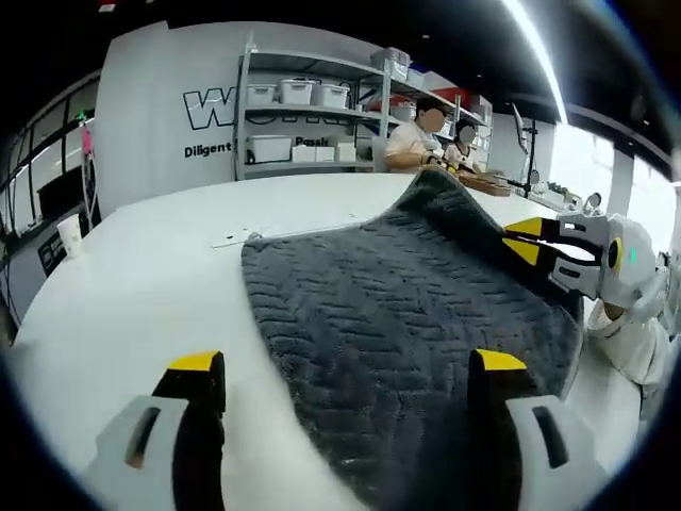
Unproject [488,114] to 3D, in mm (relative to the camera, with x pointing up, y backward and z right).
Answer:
(3157, -3497, 3216)

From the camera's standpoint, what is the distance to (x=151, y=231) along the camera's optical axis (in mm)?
335

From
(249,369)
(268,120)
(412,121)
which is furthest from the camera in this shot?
(268,120)

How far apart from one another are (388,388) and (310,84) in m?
2.194

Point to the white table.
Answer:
(128,287)

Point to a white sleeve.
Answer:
(638, 341)

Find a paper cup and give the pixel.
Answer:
[70,232]

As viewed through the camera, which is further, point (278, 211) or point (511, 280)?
point (278, 211)

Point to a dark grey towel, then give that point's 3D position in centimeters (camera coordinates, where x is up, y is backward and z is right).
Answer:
(394, 319), at (-5.3, -18.0, 4.2)

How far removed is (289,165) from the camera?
6.519 ft

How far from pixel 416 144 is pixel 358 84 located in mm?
1891

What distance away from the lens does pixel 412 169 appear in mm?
1356

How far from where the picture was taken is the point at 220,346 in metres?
0.145

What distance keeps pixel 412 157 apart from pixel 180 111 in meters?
2.290

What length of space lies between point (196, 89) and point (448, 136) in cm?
326.6

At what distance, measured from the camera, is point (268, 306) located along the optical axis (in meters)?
0.187

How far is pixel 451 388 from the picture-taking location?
0.393 feet

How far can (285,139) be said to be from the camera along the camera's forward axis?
1959 mm

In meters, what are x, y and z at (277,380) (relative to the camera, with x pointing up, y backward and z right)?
(-0.082, -0.128, -0.045)

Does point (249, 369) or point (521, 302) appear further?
point (521, 302)

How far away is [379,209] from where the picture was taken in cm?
49.5
